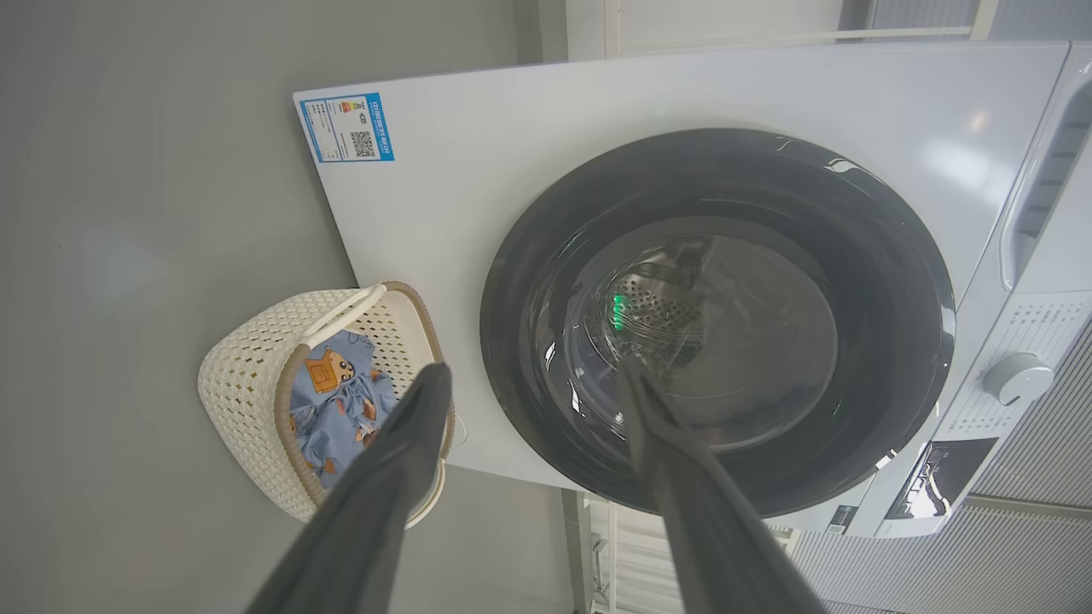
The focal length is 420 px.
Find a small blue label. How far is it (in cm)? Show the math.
Position in the image: (346, 122)
Endpoints: (343, 96), (350, 161)
Size in pixels = sqrt((350 - 343)**2 + (161 - 96)**2) = 65 px
True size ~ 6.4 cm
Distance from the camera = focal length * true size / size in pixels = 420 * 6.4 / 65 = 41.4 cm
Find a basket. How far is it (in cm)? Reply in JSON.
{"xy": [252, 363], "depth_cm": 36.0}
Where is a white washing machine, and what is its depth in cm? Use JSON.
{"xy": [771, 218], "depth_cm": 36.4}
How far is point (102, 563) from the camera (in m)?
0.312
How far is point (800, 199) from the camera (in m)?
0.336
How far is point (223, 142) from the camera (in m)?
0.392
